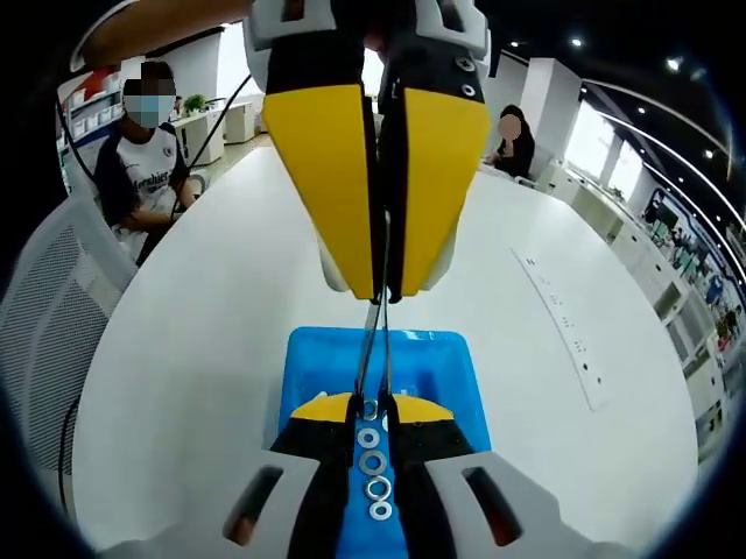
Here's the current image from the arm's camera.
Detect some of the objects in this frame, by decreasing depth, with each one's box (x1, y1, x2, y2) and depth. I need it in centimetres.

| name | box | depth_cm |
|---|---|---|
| gray mesh chair | [528, 146, 555, 182] | 163.3 |
| blue plastic tray | [279, 327, 491, 559] | 18.4 |

